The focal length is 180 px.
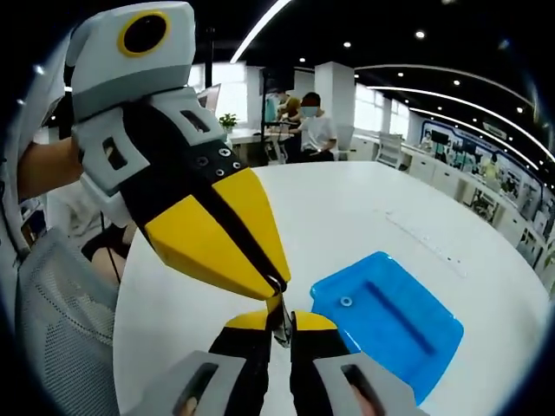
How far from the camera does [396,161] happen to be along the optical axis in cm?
219.1

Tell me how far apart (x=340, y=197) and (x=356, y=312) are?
1.152ft

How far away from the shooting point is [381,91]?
3.695 meters

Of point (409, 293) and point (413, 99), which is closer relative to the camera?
point (409, 293)

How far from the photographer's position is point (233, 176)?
0.066 meters

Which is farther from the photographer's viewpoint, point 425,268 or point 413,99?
point 413,99

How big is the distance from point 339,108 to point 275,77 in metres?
2.209

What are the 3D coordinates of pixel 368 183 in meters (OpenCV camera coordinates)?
(0.326, -0.133, 0.607)

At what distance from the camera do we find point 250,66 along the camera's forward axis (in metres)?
2.942

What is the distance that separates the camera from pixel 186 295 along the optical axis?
0.212 m

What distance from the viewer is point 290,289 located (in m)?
0.235

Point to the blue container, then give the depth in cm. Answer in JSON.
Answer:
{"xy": [389, 322], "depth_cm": 17.5}

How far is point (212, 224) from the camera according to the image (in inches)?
2.17

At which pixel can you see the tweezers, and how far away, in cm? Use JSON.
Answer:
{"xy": [278, 314], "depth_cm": 8.2}

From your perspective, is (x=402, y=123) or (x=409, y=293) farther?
(x=402, y=123)

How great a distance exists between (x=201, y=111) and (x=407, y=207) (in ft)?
1.861

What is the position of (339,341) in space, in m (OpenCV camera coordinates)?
(0.026, 0.054, 0.064)

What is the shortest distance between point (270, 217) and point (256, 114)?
166.82 inches

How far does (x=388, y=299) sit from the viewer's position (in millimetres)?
201
